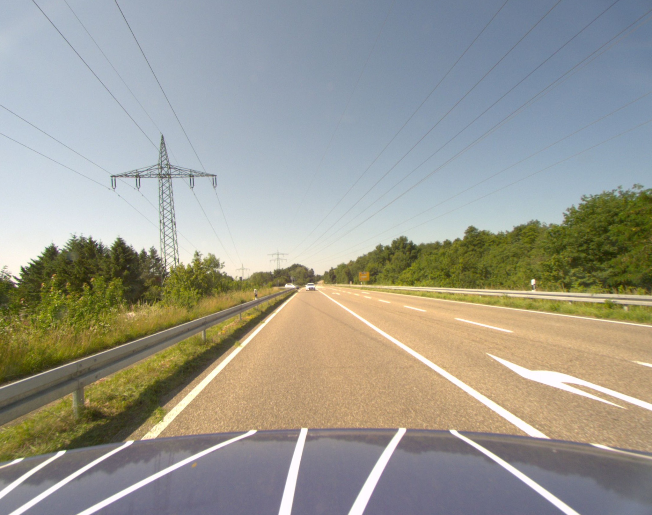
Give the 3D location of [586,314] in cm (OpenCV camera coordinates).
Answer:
(936, 210, 1114)

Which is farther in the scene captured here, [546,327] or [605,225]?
[605,225]

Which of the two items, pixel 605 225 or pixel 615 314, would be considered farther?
pixel 605 225

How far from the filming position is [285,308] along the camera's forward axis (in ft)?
59.3

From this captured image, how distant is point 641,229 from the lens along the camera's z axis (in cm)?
1708

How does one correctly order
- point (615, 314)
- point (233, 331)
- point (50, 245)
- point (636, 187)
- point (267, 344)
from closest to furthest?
1. point (267, 344)
2. point (233, 331)
3. point (615, 314)
4. point (636, 187)
5. point (50, 245)

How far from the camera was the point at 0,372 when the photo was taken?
498 cm

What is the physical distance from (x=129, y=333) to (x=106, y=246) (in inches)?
2097

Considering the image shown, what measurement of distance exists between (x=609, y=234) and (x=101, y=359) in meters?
27.7

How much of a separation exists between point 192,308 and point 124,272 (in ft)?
131

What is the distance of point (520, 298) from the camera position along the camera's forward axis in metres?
14.9

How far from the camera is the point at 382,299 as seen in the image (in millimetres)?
25740

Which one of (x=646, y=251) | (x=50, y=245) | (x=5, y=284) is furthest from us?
(x=50, y=245)

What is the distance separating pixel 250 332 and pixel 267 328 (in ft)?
2.89

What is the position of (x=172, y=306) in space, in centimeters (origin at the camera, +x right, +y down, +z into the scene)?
(-881, 278, 1572)

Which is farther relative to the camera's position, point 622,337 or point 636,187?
point 636,187

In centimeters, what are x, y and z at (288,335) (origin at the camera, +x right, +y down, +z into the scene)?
(-124, 250, 900)

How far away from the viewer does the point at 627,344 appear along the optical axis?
23.7 feet

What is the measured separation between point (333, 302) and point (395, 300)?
5121 mm

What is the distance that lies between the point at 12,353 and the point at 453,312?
1574 centimetres

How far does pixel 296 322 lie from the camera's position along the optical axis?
11658 mm

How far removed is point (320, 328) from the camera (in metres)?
10.3

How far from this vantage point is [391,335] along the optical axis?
350 inches
